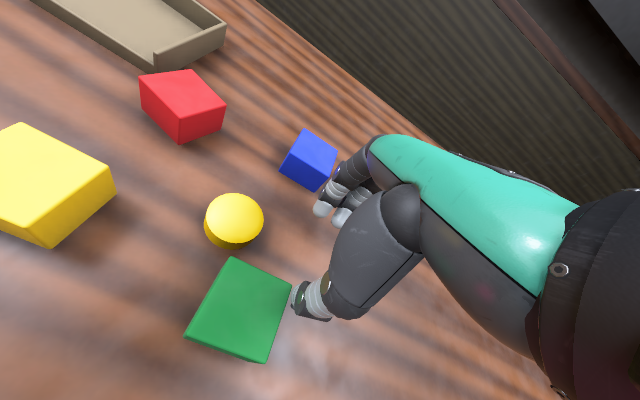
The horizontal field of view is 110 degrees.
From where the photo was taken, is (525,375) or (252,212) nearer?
(252,212)

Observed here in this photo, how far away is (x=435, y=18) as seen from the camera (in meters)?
1.29

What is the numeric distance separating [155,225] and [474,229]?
0.23 meters

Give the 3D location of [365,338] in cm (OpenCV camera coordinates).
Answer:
(4.8, 14.6, 23.9)

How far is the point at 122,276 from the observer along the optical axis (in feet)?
0.55

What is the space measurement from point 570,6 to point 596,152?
1.03m

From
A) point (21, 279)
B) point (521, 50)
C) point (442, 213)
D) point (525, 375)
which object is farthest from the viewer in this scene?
point (521, 50)

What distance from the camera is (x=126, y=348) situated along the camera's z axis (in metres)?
0.15

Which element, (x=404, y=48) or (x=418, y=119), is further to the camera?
(x=418, y=119)

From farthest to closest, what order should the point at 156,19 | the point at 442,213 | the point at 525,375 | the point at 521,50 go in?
the point at 521,50 > the point at 525,375 > the point at 156,19 > the point at 442,213

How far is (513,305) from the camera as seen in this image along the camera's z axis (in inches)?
2.31

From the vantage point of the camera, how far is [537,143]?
163.6 cm

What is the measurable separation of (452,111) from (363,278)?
1.90 metres

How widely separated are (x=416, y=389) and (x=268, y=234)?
0.745ft

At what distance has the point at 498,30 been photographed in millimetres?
1260

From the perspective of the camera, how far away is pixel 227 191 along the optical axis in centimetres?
24.2

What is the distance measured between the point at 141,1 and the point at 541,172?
2475mm

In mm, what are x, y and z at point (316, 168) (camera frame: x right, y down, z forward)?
(-4, -37, 270)

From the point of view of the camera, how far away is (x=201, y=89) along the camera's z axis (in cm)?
23.9

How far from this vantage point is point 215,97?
9.59 inches

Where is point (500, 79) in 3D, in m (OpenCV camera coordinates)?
(1.130, -0.754, 1.418)

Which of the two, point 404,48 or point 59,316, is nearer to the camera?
point 59,316

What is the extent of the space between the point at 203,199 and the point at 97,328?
0.12 metres
